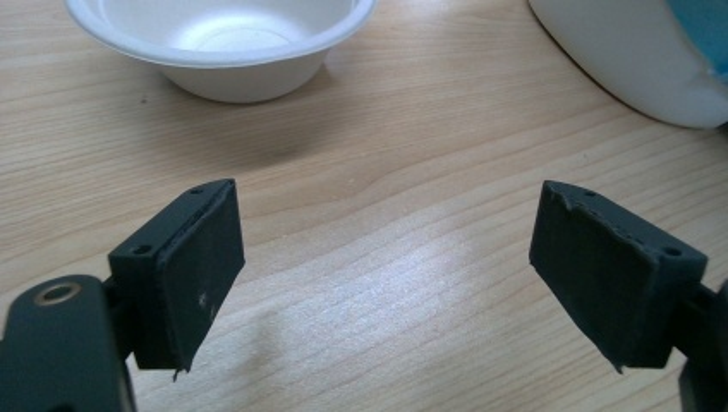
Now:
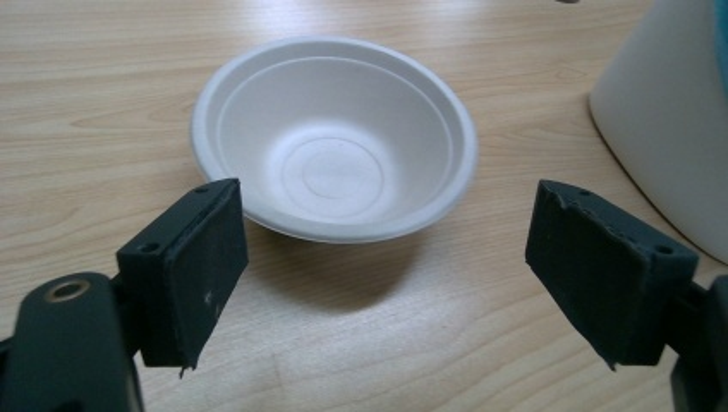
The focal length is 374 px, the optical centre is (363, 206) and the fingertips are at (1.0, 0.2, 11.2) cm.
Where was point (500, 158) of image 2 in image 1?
[427, 41]
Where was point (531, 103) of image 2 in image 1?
out of view
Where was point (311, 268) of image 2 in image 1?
[216, 135]
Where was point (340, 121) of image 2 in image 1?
[253, 10]
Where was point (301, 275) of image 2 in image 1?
[204, 141]
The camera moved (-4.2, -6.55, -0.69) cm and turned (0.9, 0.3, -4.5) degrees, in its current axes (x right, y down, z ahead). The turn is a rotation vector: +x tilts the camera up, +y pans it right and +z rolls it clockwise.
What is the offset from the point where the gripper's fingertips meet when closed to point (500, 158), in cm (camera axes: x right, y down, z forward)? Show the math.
Same point in image 1: (427, 41)
Lens distortion: small
Without the rotation = (427, 41) rotated by (-0.9, -0.3, 4.5) degrees = (437, 54)
Disparity in y = 54 - 158 = -104 px
Pixels from centre = 54 - 206 = -152 px
Depth = (focal length × move down - pixels from centre × move ahead) / disparity = (374 × (-6.55) - (-152) × (-0.69)) / (-104) = (-2449.7 - 104.88) / (-104) = -2554.58 / (-104) = 24.6 cm
Right of the camera = (x - centre x) × depth / focal length = (500 - 363) × 24.6 / 374 = 9.0 cm
Down from the camera = (y - centre y) × depth / focal length = (158 - 206) × 24.6 / 374 = -3.2 cm
Offset = (right, down, depth) - fingertips = (9.0, -3.2, 24.6) - (1.0, 0.2, 11.2) = (8.0, -3.4, 13.4) cm
Between the fingers? no
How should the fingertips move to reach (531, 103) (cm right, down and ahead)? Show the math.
Same point in image 1: out of view, so can't triangulate
Estimated depth ≈ 27.9 cm
Right of the camera = (x - centre x) × depth / focal length = (531 - 363) × 27.9 / 374 = 12.5 cm
Down from the camera = (y - centre y) × depth / focal length = (103 - 206) × 27.9 / 374 = -7.7 cm
Offset = (right, down, depth) - fingertips = (12.5, -7.7, 27.9) - (1.0, 0.2, 11.2) = (11.5, -7.9, 16.7) cm
Between the fingers? no
